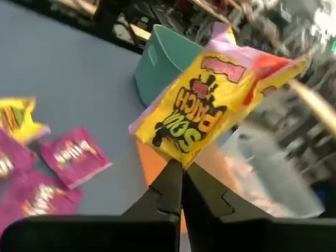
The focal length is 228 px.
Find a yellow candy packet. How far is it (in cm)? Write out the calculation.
Position in the image: (216, 105)
Opposite edges: (166, 159), (257, 50)
Apparent size = √((257 − 166)² + (159 − 50)²) = 142 px
Real size ≈ 6.8 cm
Depth = focal length × real size ÷ apparent size = 228 × 6.8 ÷ 142 = 10.9 cm
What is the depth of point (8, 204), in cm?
22.3
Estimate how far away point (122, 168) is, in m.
0.335
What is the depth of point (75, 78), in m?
0.404
